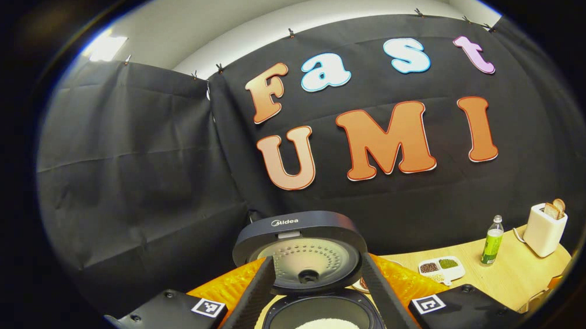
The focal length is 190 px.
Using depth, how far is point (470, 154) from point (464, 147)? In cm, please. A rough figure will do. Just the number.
4
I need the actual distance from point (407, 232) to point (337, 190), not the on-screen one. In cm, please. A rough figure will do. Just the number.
39
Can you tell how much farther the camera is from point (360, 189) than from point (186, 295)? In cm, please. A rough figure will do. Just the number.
67
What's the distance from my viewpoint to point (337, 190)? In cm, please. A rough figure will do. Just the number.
79
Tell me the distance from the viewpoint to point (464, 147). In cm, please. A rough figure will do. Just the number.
49
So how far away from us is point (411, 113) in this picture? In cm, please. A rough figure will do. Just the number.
59
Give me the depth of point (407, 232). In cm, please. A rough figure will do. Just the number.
64
